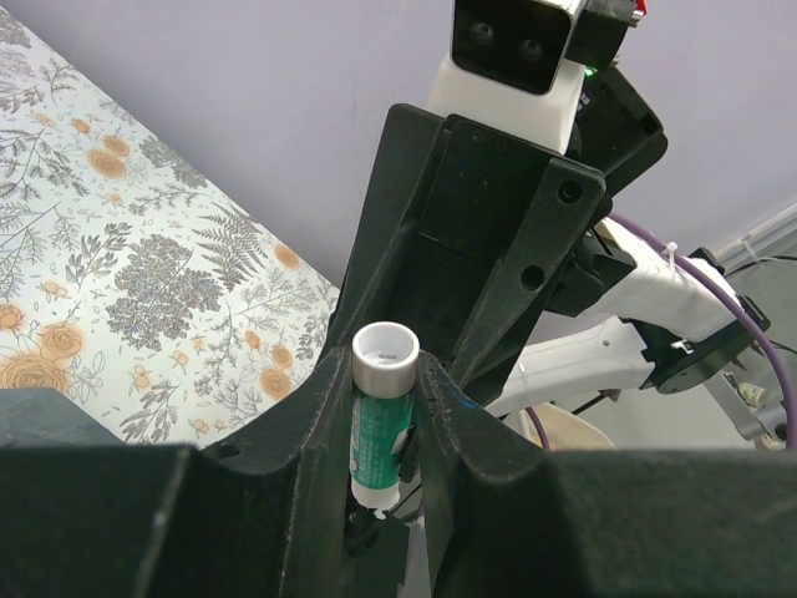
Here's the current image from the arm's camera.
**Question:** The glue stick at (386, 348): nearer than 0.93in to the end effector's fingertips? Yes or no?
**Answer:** Yes

